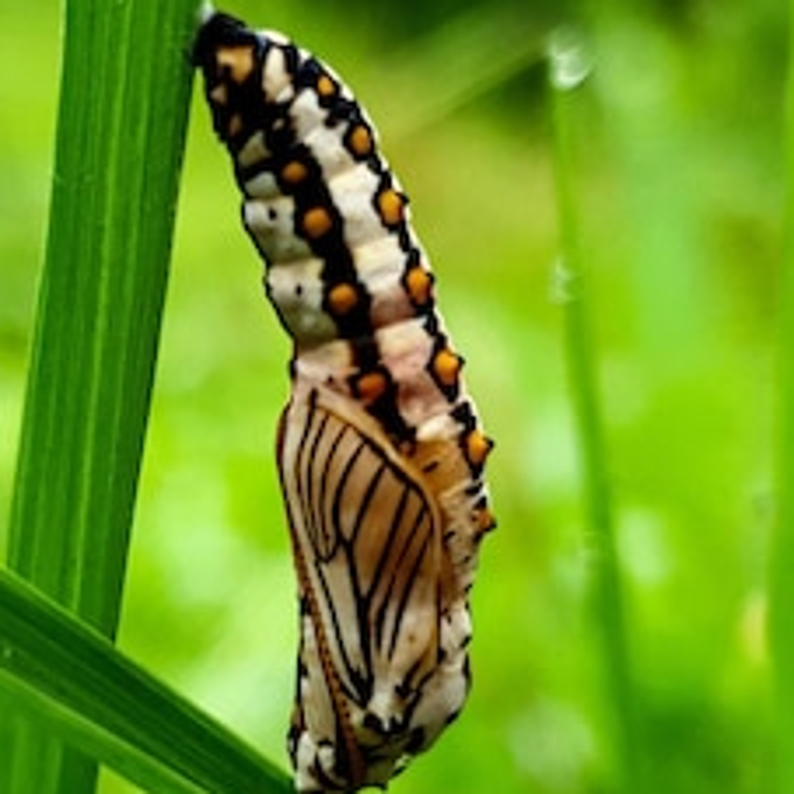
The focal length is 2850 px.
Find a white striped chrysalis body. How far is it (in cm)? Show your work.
Pixel: (355, 421)
Edges: (292, 43), (403, 764)
Apparent span = √((403 − 292)² + (764 − 43)²) = 729 px
Physical span ≈ 2.2 cm
Distance = focal length × physical span / apparent span = 2850 × 2.2 / 729 = 8.6 cm
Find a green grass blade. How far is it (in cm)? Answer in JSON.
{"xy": [613, 624], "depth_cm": 9.3}
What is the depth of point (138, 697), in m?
0.076
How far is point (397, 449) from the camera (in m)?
0.086
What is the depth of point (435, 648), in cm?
8.8
